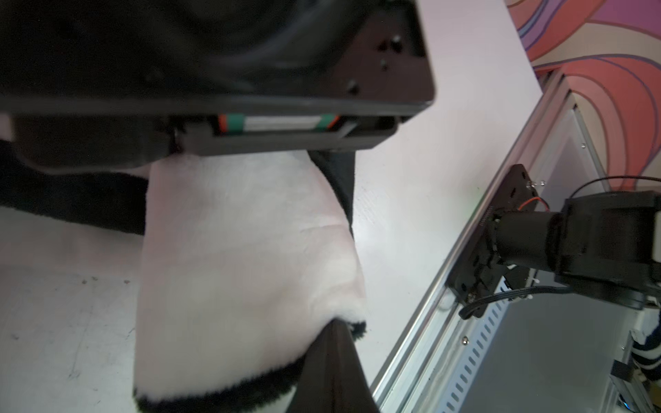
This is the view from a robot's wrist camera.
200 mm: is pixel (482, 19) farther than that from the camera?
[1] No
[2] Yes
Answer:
[2] Yes
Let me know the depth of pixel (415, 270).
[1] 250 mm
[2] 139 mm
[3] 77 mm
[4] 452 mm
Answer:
[1] 250 mm
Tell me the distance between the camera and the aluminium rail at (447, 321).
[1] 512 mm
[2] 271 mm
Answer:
[2] 271 mm
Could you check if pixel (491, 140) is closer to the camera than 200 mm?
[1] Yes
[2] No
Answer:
[2] No
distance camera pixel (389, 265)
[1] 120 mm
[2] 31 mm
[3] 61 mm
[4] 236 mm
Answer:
[4] 236 mm
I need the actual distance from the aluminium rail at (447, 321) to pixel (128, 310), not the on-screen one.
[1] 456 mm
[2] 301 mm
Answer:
[2] 301 mm
